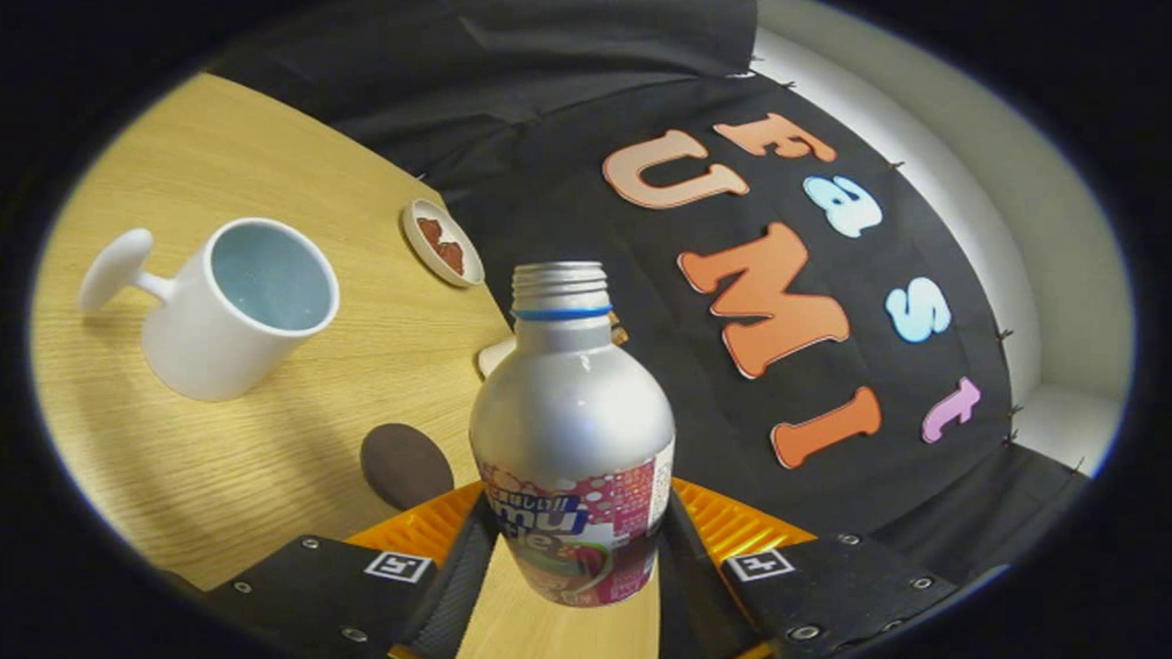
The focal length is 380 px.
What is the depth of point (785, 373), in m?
0.701
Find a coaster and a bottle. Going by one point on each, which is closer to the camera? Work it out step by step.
Coaster: pixel (407, 466), depth: about 27.0 cm
Bottle: pixel (573, 429), depth: about 9.8 cm
Compare the depths: 9.8 < 27.0
Closer: bottle
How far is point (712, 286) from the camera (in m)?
0.748
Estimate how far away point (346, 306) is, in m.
0.290
